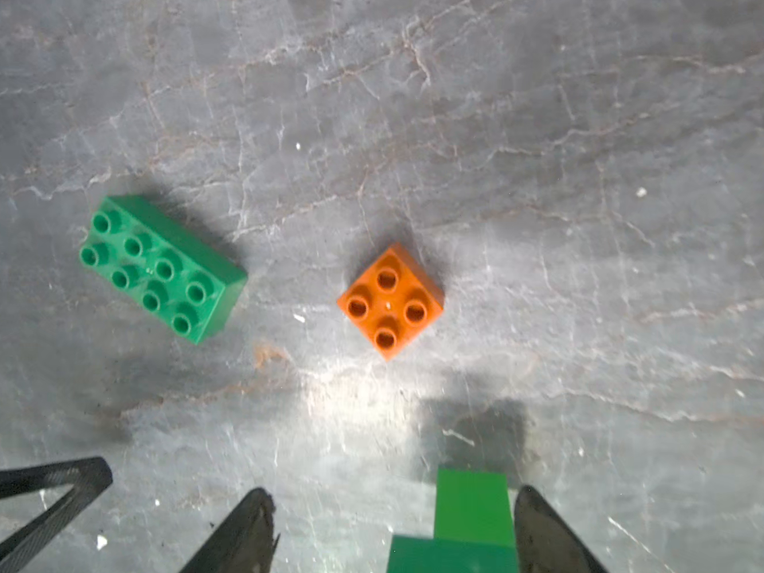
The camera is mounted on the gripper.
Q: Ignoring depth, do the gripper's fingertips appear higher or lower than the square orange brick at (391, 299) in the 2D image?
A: Lower.
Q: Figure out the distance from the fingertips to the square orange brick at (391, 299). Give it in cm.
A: Approximately 7 cm.
